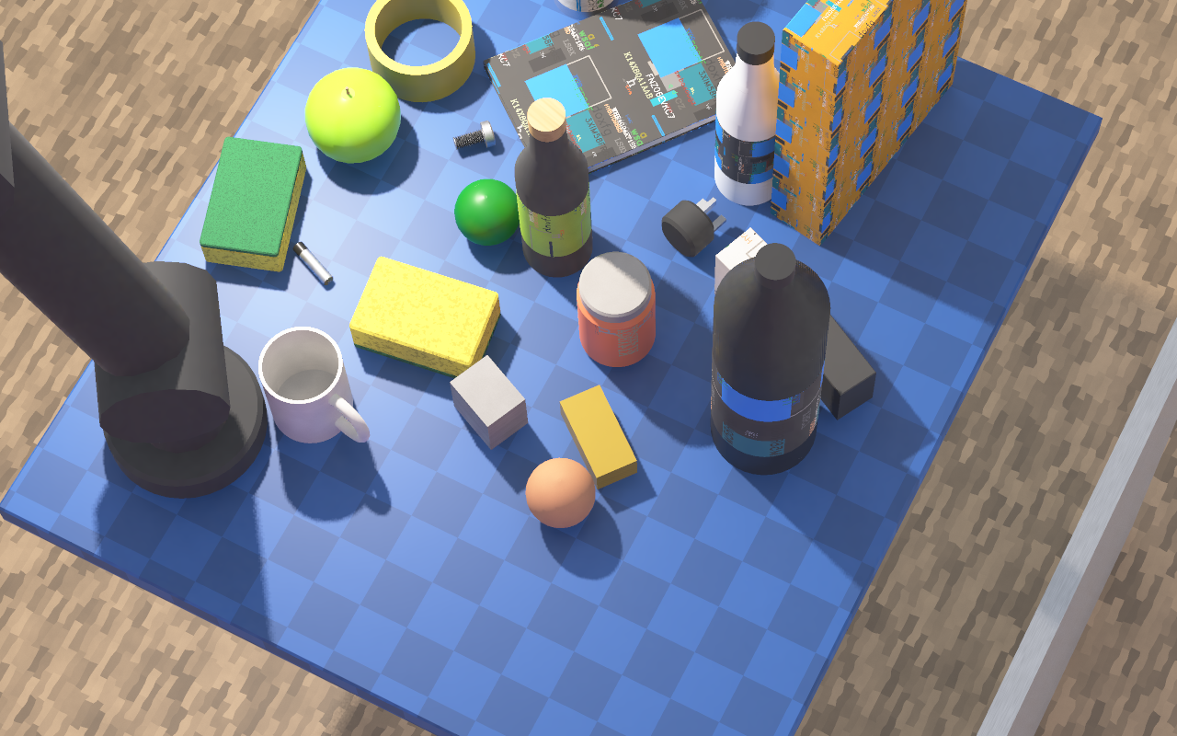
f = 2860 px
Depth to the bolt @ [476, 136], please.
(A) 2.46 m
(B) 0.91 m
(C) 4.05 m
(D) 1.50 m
(A) 2.46 m
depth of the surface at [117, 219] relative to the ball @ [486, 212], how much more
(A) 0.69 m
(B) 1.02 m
(B) 1.02 m
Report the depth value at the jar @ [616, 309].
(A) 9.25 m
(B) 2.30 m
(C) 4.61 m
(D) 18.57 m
(B) 2.30 m
